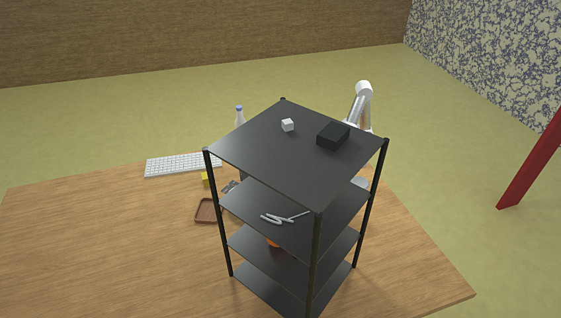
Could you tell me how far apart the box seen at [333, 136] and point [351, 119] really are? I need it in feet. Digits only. 1.9
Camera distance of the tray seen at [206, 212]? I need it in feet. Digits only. 4.3
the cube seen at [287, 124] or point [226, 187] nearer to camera cube seen at [287, 124]
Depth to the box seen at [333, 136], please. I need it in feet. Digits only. 2.4
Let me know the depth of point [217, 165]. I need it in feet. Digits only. 5.0
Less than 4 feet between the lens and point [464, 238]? no
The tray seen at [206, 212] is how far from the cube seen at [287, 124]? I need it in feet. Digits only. 2.3
